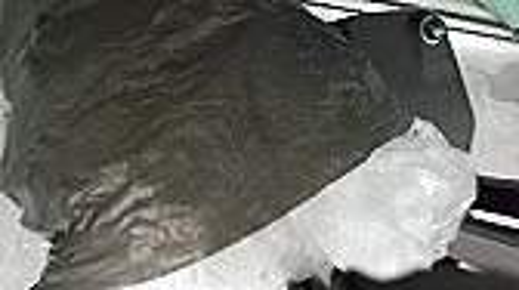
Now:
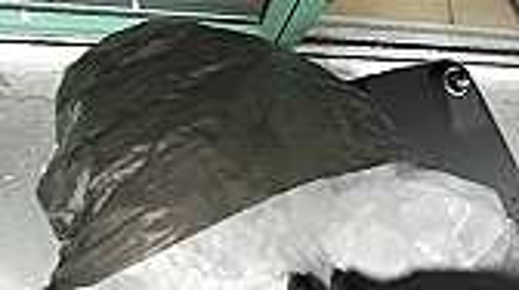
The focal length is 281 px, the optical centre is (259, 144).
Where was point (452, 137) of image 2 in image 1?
[419, 90]
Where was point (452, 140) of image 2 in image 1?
[419, 93]
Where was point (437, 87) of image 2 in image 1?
[408, 40]
